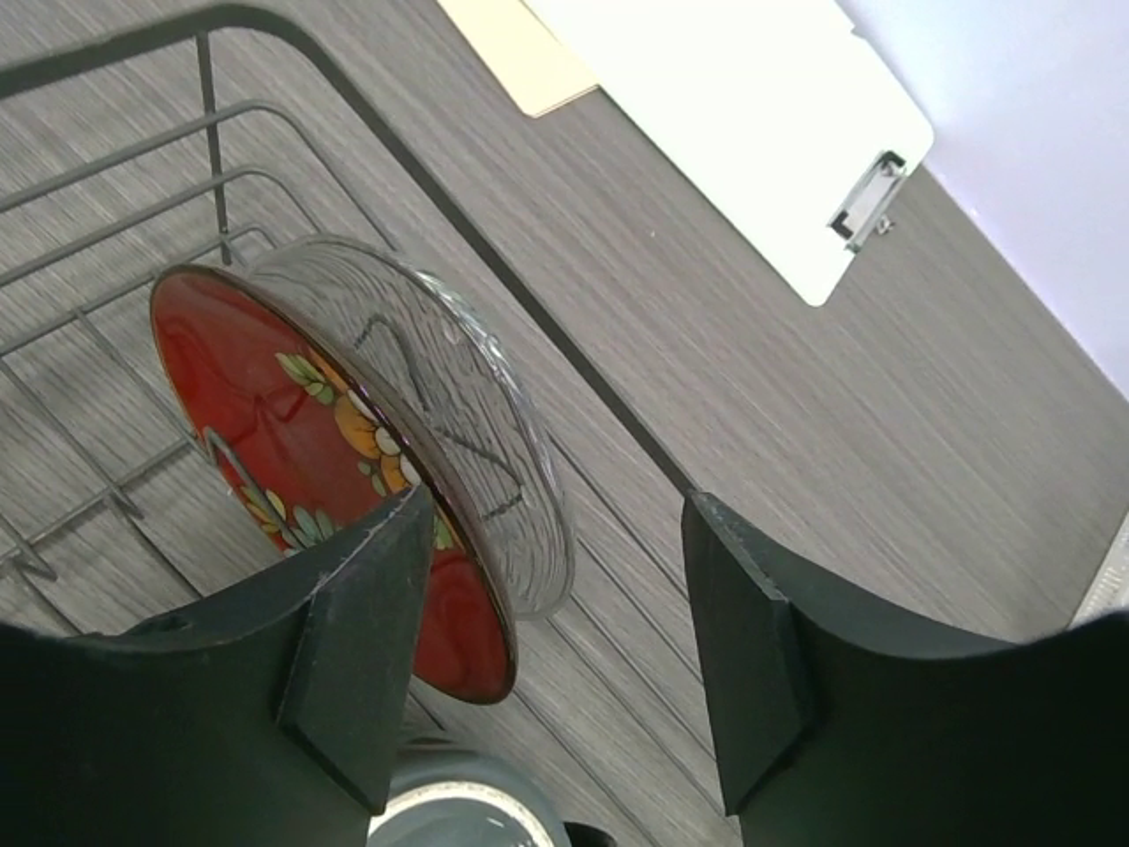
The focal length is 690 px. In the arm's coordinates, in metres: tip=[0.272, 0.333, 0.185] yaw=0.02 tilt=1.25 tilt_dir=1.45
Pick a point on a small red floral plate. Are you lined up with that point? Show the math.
Small red floral plate: pixel (320, 442)
Spot straight below the gripper: (490, 541)
Gap right in the picture: about -0.046 m
Gap up in the picture: about 0.026 m
Picture right, in the arm's axes = (cos(yaw), sin(yaw)) = (cos(0.02), sin(0.02)) = (1.000, 0.020)
Picture up, in the arm's axes = (-sin(yaw), cos(yaw)) = (-0.020, 1.000)
Move = gap right * picture right + gap up * picture up = -0.046 * (1.000, 0.020) + 0.026 * (-0.020, 1.000) = (-0.047, 0.025) m
Goal = tip + move = (0.272, 0.333) + (-0.047, 0.025) = (0.225, 0.358) m
Distance to move = sqrt((-0.047)^2 + 0.025^2) = 0.053 m
Lined up (within 0.02 m)? 0.053 >= 0.02, so no
